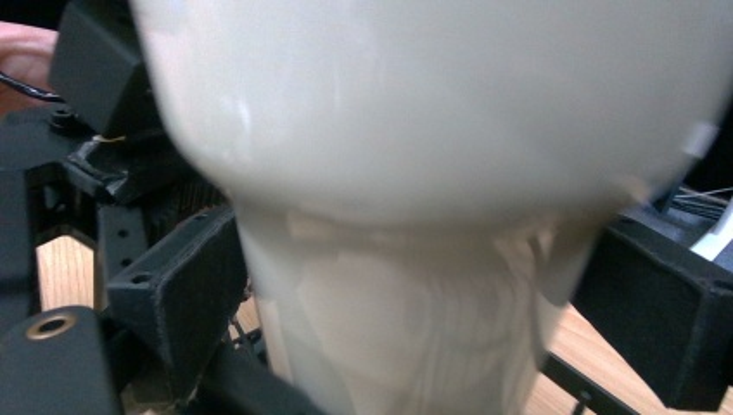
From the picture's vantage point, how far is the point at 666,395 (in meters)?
0.06

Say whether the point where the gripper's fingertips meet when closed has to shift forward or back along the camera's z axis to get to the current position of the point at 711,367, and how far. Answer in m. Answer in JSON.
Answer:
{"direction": "back", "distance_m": 0.053}

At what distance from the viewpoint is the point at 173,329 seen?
0.200ft

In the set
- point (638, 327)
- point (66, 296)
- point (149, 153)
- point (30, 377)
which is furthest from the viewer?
point (66, 296)

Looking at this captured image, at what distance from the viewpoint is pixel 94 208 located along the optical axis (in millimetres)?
106

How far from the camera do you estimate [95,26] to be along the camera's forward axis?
91 mm

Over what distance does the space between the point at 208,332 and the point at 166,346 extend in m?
0.01

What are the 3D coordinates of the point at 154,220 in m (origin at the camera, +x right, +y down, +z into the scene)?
(-0.063, 0.004, 0.112)

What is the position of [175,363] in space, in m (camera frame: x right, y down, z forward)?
(-0.031, 0.026, 0.061)

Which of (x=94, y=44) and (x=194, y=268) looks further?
(x=94, y=44)

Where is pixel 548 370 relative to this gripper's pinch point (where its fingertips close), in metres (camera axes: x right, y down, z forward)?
(0.055, 0.051, 0.018)

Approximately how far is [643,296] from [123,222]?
0.12 metres

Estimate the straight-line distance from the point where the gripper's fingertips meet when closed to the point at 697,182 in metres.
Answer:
2.17

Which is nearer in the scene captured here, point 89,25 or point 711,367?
point 711,367

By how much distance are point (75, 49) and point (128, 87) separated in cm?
1.4

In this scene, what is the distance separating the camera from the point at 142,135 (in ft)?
0.39

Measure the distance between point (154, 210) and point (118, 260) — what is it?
2.3 centimetres

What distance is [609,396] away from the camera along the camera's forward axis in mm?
120

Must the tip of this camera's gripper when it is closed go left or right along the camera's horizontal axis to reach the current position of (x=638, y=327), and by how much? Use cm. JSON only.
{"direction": "right", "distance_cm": 4.2}

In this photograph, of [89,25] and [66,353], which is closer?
[66,353]

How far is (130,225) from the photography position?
10.3cm

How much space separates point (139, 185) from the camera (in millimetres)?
109

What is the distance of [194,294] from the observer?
0.07m

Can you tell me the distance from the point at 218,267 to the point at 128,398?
2.7 cm

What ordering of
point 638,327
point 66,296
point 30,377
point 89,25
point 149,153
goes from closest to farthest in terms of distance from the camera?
point 30,377
point 638,327
point 89,25
point 149,153
point 66,296

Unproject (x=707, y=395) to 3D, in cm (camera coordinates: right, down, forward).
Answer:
(5.6, 3.1, 6.1)
